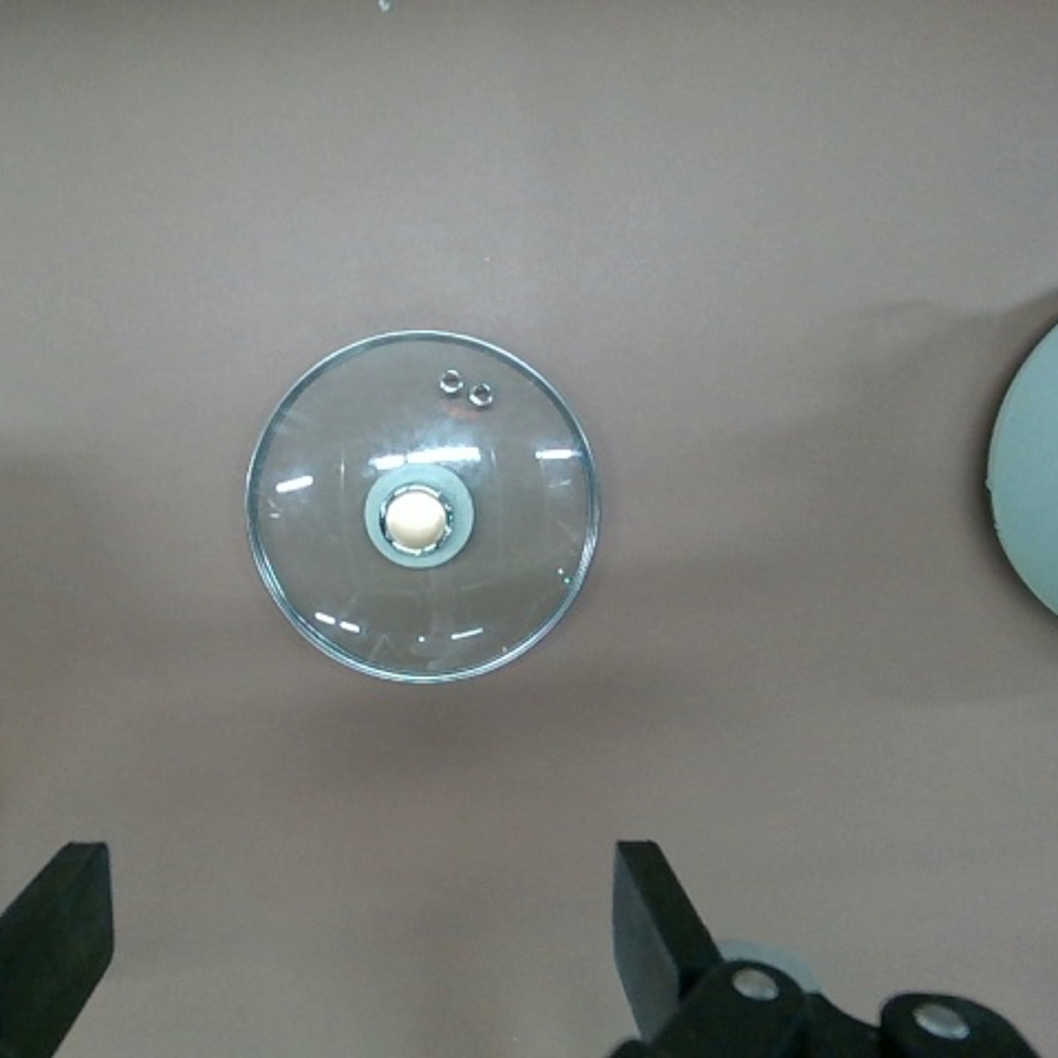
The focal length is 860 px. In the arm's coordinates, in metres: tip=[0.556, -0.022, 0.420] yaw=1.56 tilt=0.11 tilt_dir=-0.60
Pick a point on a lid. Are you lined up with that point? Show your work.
Lid: at (424, 505)
Going straight down, the gripper lands at: (438, 530)
Error right in the picture ≈ -0.009 m
Error up in the picture ≈ 0.015 m
Picture right, in the arm's axes = (cos(yaw), sin(yaw)) = (cos(1.56), sin(1.56)) = (0.011, 1.000)
Picture up, in the arm's axes = (-sin(yaw), cos(yaw)) = (-1.000, 0.011)
Move = error right × picture right + error up × picture up = -0.009 × (0.011, 1.000) + 0.015 × (-1.000, 0.011) = (-0.015, -0.009) m
New position = tip + move = (0.556, -0.022) + (-0.015, -0.009) = (0.541, -0.031) m
Distance to move = √((-0.015)² + (-0.009)²) = 0.017 m
Lined up (within 0.02 m)? 0.017 < 0.02, so yes
